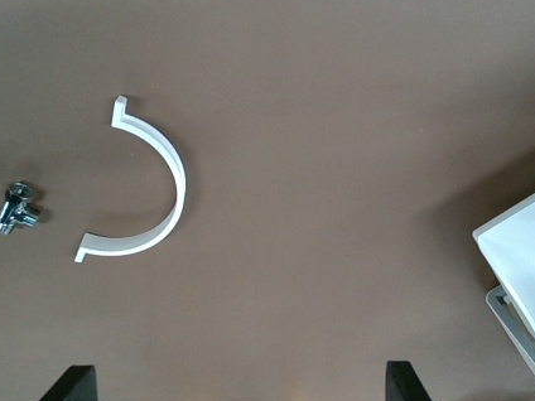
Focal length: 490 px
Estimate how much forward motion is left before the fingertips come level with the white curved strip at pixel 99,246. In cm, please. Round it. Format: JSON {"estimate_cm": 37}
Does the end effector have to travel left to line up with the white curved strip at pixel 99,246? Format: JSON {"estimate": true}
